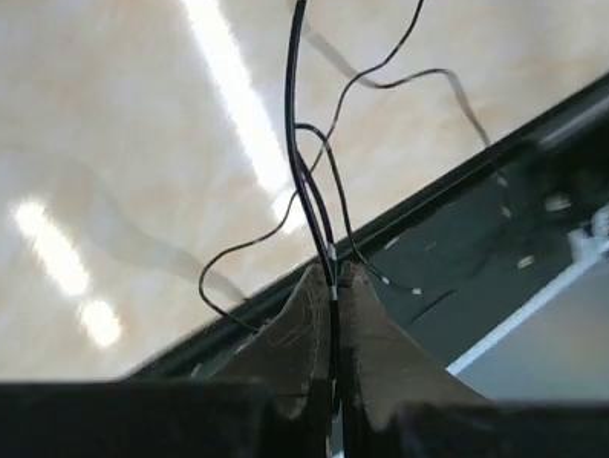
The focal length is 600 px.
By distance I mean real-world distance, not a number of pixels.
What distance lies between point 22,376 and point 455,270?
11.03 inches

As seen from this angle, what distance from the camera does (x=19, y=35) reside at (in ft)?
0.896

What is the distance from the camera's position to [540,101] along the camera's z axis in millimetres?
437

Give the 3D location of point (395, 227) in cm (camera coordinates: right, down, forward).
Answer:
(6.1, -0.1, 39.9)

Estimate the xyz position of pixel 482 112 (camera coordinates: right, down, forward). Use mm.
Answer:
(126, -82, 412)

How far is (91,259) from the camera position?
0.312 metres

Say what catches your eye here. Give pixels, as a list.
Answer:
- separate thin black wire [361, 75]

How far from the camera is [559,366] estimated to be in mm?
513

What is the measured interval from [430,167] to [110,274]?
21.5cm

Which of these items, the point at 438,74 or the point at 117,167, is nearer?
the point at 117,167

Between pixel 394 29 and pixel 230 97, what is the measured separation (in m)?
0.115

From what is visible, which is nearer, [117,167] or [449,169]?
[117,167]

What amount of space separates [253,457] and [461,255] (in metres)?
0.407

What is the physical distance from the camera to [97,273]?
0.315 meters

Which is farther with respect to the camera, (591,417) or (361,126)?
(361,126)

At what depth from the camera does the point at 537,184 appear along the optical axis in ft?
1.465

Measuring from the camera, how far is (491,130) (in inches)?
16.57

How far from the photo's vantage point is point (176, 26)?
304 millimetres
